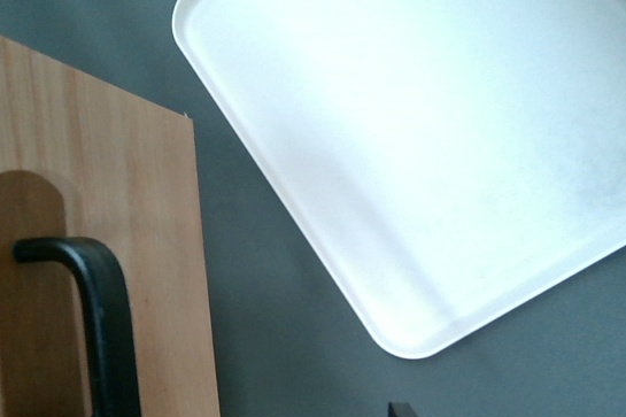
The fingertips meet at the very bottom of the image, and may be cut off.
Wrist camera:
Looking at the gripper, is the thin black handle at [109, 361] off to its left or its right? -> left
